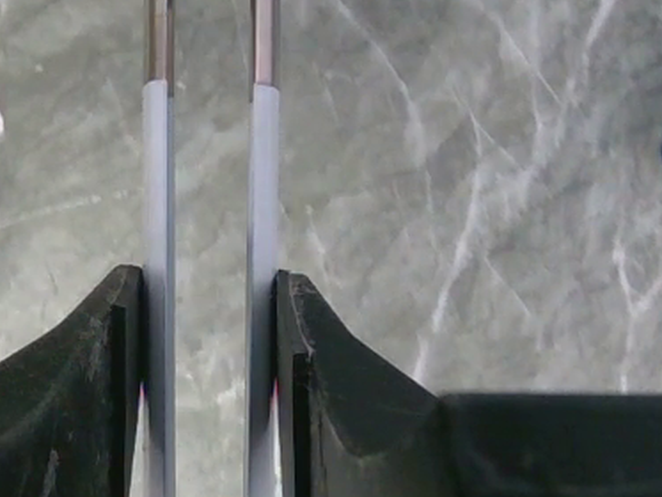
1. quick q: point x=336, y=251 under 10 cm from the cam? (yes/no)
No.
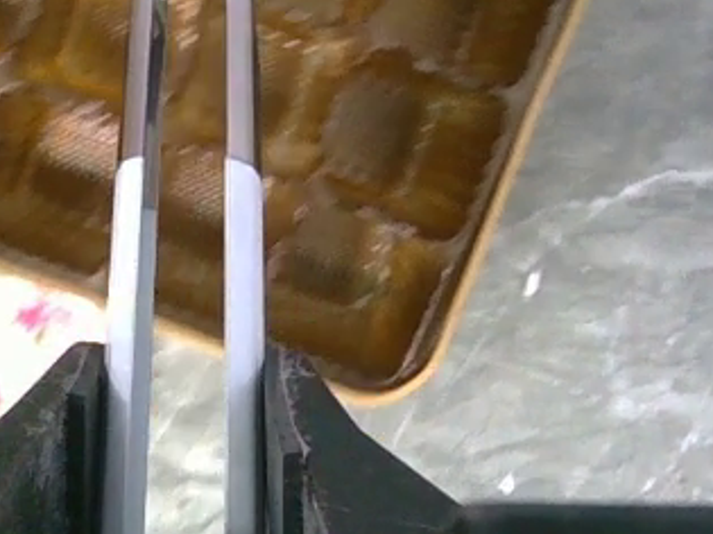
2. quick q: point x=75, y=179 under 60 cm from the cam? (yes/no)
Yes.
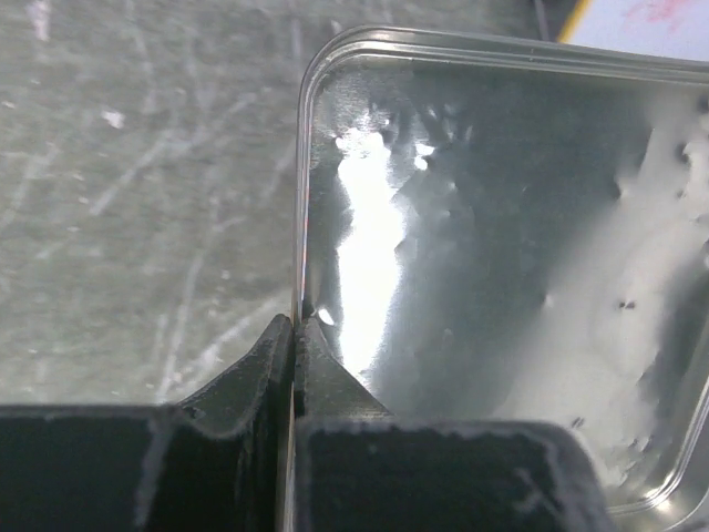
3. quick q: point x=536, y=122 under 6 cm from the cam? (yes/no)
No.
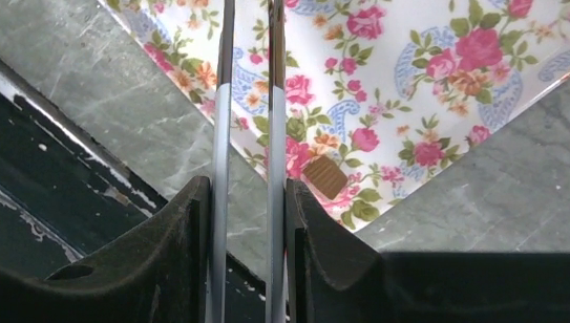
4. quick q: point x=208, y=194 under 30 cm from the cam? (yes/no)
Yes.
